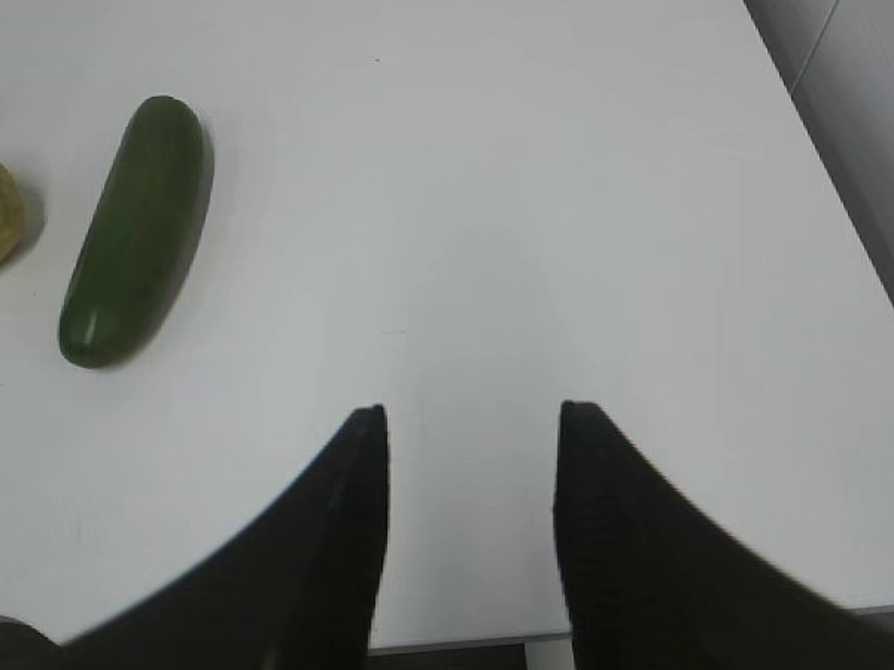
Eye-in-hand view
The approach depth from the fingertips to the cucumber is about twenty-six centimetres.
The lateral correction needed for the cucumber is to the left.
